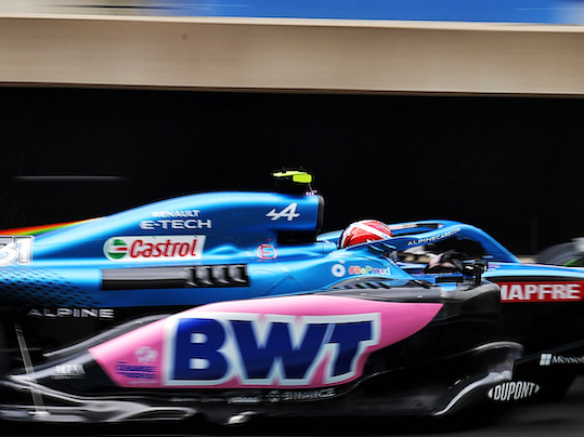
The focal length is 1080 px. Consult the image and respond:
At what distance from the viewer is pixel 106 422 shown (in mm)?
4258

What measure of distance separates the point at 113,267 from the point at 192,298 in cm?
37

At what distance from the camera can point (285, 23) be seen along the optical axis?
24.7 ft

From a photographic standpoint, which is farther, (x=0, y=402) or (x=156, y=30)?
(x=156, y=30)

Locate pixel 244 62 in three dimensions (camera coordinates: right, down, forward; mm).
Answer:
(-331, -1094, 7522)

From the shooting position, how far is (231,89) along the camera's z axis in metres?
7.57

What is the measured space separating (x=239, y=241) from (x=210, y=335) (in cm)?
73

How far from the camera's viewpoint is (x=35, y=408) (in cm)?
426

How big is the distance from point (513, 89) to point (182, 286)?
375cm

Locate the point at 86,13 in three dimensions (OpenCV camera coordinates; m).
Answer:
(-1.61, -1.61, 8.50)

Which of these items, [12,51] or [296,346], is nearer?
[296,346]

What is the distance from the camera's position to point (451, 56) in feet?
24.6

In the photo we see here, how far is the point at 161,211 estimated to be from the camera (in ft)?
15.8

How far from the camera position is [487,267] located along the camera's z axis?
487 cm

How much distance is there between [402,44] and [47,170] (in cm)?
261

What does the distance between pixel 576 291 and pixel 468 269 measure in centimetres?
49

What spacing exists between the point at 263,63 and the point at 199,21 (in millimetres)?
532

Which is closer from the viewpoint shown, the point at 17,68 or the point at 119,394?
the point at 119,394

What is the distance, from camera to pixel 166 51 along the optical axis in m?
7.49

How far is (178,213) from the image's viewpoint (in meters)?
4.81

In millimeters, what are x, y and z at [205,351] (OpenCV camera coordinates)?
(-330, 508, 4213)
